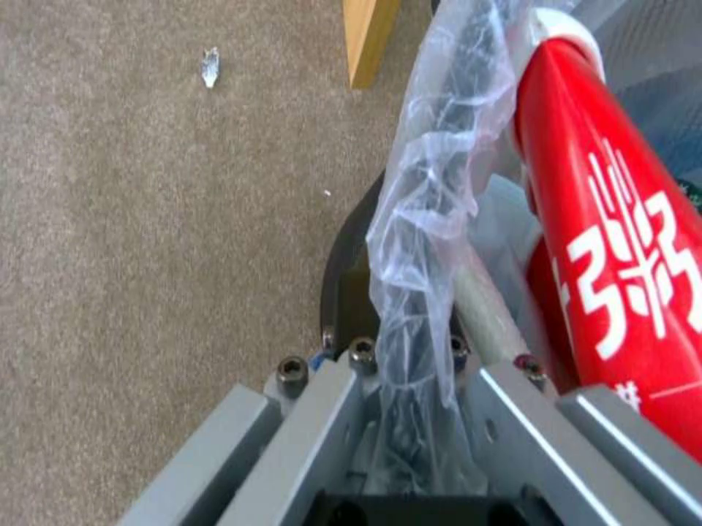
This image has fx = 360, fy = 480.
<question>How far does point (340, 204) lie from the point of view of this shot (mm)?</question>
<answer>409 millimetres</answer>
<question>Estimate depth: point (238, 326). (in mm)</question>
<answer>362 millimetres</answer>
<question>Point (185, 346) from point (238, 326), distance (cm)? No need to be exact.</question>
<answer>5 centimetres</answer>
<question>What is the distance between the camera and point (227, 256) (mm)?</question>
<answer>371 millimetres</answer>
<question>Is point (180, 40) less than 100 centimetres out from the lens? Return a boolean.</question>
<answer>true</answer>
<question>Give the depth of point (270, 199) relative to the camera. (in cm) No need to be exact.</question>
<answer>39 centimetres</answer>
